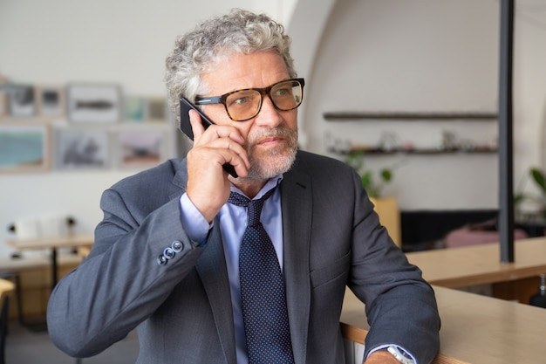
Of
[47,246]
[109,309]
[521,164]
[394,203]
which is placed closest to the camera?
[109,309]

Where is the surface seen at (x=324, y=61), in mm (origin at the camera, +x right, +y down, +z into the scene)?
(683, -1584, 9383)

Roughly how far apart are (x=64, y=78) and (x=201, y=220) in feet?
23.8

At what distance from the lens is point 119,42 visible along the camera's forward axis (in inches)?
338

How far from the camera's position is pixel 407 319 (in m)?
1.75

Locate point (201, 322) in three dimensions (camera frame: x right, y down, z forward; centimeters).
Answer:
(-18, 34, 174)

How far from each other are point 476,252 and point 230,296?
7.56ft

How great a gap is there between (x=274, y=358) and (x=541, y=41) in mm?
10025

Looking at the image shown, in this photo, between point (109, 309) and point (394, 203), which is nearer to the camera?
point (109, 309)

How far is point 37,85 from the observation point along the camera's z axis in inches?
324

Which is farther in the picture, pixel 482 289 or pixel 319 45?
pixel 319 45

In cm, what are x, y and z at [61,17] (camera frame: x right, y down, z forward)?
(-247, -191, 831)

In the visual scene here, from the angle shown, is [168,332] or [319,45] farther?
[319,45]

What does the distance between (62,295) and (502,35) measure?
2.58m

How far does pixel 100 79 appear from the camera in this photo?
8.54m

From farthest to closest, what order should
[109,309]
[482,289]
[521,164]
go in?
[521,164] → [482,289] → [109,309]

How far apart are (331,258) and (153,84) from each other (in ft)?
23.7

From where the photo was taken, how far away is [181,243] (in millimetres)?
1552

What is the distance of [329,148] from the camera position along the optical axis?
9445 millimetres

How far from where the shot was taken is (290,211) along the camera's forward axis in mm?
1937

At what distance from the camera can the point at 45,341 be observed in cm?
685

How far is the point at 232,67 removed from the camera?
5.83 ft

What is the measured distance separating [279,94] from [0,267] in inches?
259
